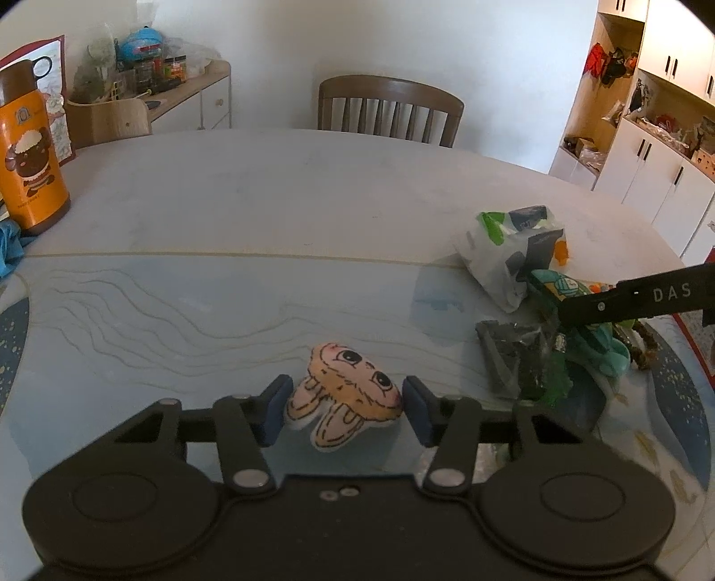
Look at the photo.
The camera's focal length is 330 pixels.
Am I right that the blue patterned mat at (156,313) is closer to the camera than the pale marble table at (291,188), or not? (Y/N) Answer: Y
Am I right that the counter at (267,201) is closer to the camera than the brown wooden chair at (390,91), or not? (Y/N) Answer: Y
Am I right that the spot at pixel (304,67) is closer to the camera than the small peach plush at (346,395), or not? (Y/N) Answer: N
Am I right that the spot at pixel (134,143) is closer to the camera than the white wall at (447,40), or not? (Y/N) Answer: Y
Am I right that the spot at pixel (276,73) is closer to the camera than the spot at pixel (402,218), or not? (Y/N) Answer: N
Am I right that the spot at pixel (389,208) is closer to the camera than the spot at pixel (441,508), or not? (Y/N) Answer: N
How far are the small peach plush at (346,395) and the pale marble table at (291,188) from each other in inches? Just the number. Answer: 9.8
